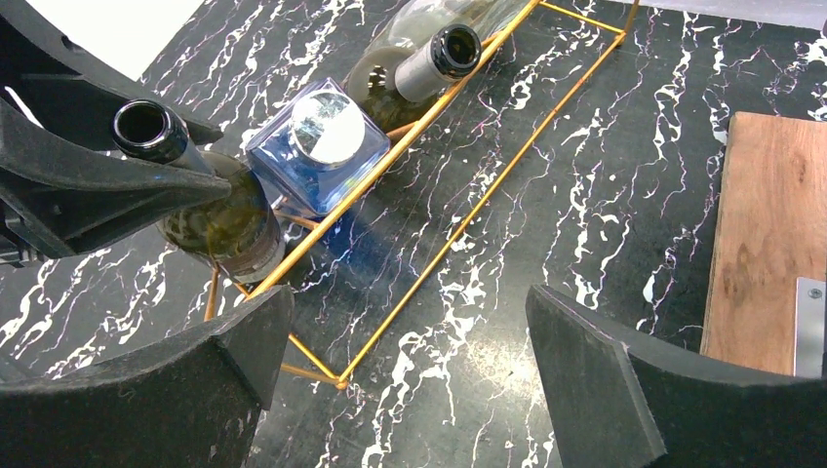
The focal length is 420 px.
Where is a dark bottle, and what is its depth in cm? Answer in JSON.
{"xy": [225, 229], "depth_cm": 25.3}
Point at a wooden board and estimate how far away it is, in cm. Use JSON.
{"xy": [770, 231], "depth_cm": 37.4}
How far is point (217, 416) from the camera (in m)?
0.093
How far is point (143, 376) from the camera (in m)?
0.069
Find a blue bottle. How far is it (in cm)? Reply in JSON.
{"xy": [317, 148], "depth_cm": 19.6}
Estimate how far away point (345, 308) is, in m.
0.432
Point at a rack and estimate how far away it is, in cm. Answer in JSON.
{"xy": [412, 131], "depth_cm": 24.3}
